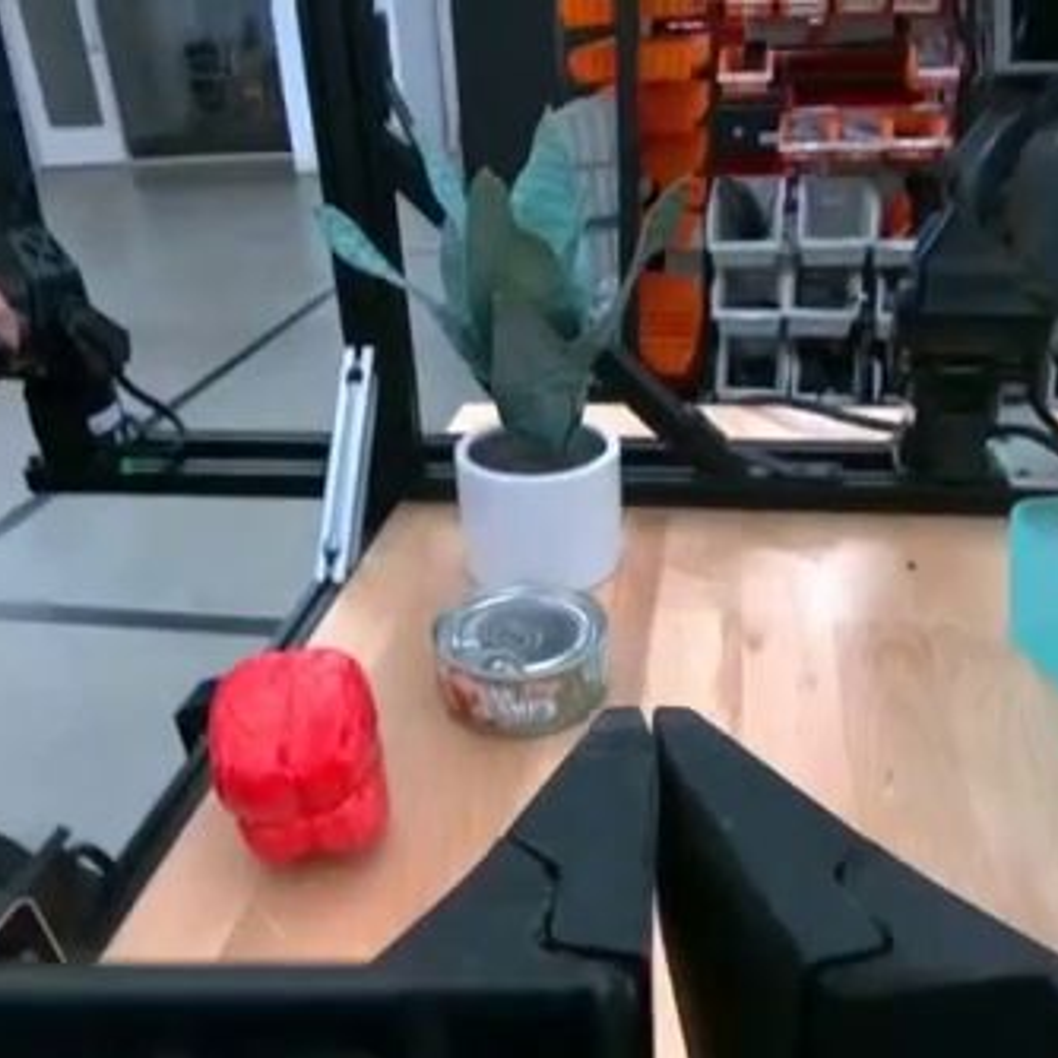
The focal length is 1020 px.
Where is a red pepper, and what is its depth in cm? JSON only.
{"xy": [296, 745], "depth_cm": 38.3}
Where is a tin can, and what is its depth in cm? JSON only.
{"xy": [521, 644], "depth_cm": 47.2}
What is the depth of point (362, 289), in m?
0.619
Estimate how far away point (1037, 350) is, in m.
0.585
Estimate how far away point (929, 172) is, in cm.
204.4
